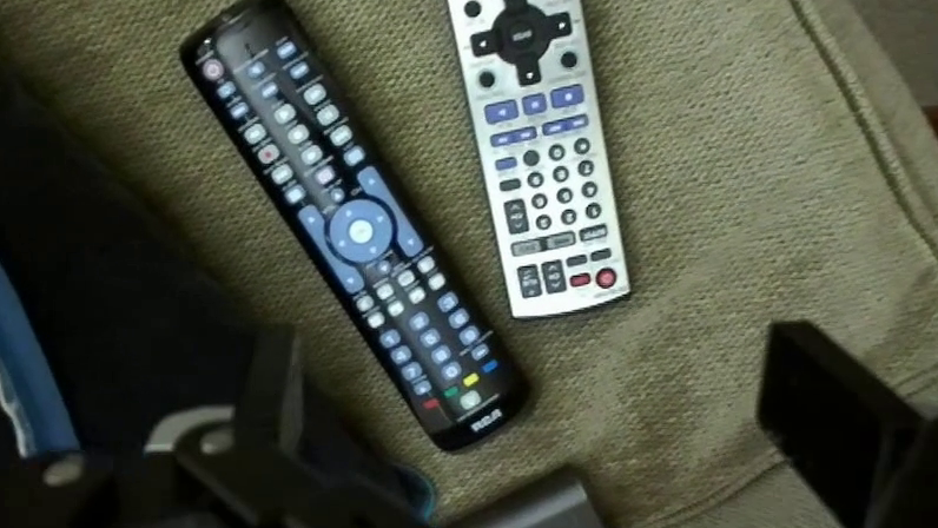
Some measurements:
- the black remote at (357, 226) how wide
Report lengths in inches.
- roughly 1.8 inches
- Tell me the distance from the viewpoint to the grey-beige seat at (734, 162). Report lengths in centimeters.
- roughly 35.9 centimeters
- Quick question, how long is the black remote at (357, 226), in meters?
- roughly 0.203 meters
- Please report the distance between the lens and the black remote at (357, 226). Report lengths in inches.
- roughly 13.4 inches
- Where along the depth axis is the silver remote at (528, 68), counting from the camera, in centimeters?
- roughly 33.6 centimeters
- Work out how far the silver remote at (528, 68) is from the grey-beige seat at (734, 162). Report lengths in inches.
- roughly 3.9 inches
